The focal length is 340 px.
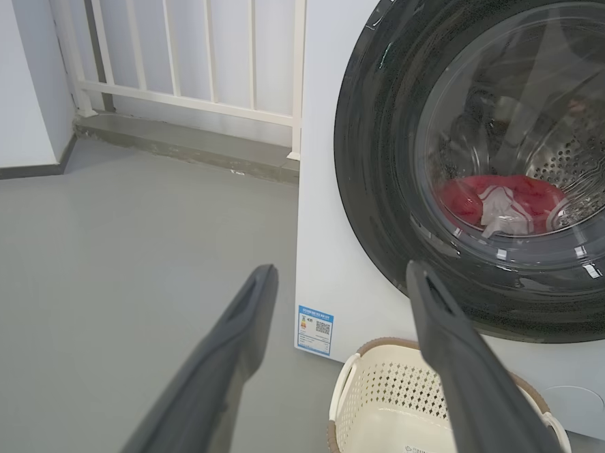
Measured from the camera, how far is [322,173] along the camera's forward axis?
43.5cm

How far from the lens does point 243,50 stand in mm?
1084

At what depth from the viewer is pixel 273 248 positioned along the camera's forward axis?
3.059 ft

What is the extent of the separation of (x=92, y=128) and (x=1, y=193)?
398 mm

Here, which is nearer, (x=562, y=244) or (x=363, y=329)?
(x=562, y=244)

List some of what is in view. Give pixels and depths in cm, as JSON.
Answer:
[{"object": "bright red-and-white fabric garment", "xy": [503, 201], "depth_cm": 46.1}, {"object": "big white front-loading washing machine", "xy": [326, 181], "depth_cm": 43.7}]

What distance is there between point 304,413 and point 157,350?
0.965 ft

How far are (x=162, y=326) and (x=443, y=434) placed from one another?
1.790ft

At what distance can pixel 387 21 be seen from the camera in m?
0.290

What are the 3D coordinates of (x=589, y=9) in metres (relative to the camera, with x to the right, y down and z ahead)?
(0.254, -0.195, 0.243)

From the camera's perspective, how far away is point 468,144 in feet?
1.385

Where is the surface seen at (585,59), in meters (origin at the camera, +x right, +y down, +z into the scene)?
(0.280, -0.167, 0.278)

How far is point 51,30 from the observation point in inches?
45.76

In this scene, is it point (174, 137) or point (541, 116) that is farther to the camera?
point (174, 137)

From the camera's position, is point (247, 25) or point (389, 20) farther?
point (247, 25)

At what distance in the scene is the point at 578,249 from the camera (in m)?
0.359

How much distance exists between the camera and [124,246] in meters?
0.922

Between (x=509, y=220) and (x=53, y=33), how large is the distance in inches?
59.17
